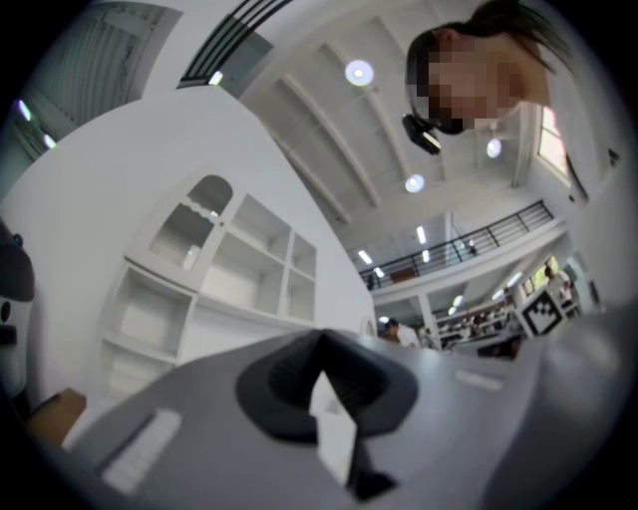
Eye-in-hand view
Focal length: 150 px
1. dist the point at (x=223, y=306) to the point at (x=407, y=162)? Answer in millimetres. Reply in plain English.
The 3D distance between the point at (x=223, y=306) and the point at (x=407, y=162) comes to 6311 mm.
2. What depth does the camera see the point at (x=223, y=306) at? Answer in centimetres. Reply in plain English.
The depth of the point at (x=223, y=306) is 55.9 cm.
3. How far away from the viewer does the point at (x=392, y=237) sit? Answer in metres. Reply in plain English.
The point at (x=392, y=237) is at a depth of 5.902 m.
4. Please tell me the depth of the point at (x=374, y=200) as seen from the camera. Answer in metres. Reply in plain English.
From where the picture was taken, the point at (x=374, y=200) is about 5.762 m away.
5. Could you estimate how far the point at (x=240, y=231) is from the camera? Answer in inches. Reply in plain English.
The distance between the lens and the point at (x=240, y=231) is 37.1 in.
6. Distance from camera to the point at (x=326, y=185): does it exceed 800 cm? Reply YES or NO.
NO
